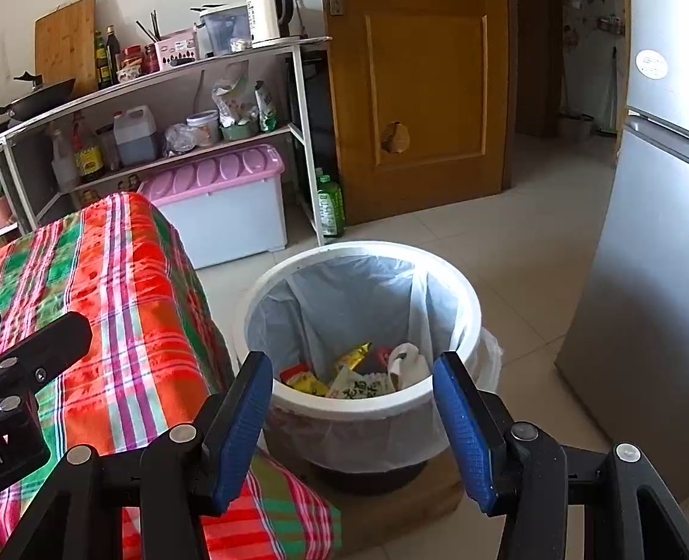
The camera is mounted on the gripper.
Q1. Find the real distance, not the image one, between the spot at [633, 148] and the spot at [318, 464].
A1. 624 mm

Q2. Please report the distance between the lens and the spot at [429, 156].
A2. 1380 mm

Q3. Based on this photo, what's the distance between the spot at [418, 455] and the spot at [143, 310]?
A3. 285 mm

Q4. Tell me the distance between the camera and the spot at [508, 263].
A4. 1179 mm

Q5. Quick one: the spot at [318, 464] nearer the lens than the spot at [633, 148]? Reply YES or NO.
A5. YES

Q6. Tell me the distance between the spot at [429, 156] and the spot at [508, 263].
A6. 524 mm

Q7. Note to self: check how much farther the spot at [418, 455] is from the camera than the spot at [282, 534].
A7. 116 mm

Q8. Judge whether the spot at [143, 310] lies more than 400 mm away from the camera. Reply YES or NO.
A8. NO

